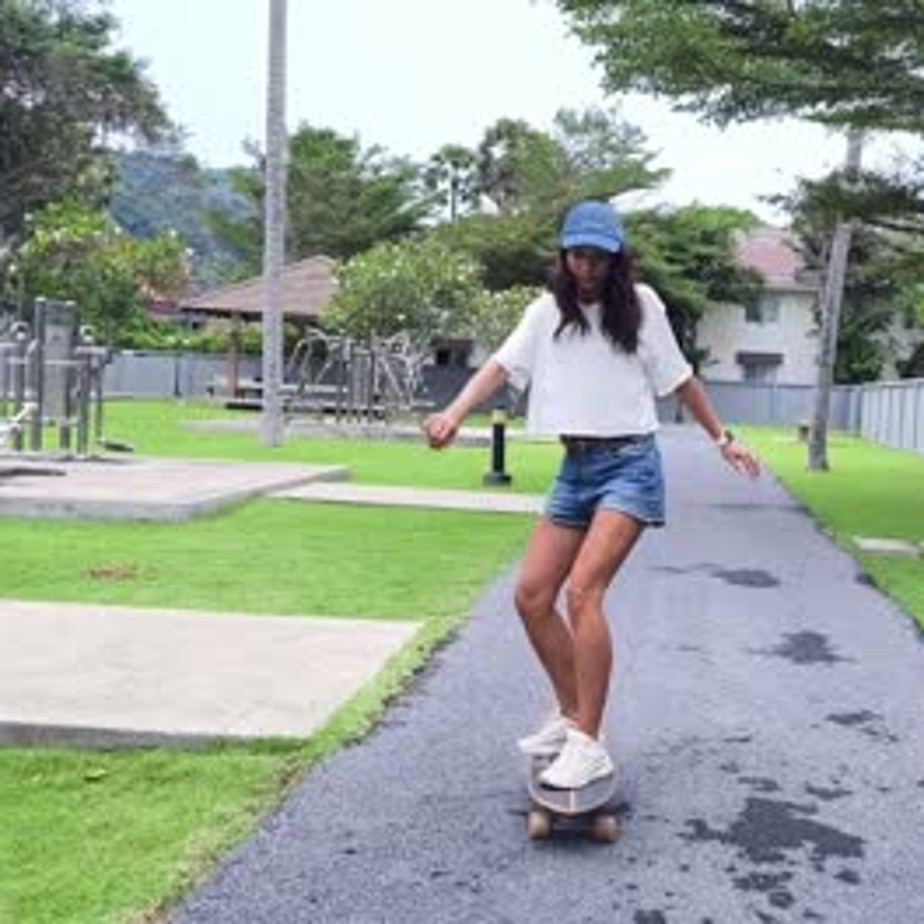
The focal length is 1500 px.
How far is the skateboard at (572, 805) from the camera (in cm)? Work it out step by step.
Edge pixels: (527, 802), (625, 802)
Real size ~ 27.5 cm
Apparent size = 625 - 527 = 98 px
Distance from the camera = focal length * real size / apparent size = 1500 * 27.5 / 98 = 420.9 cm
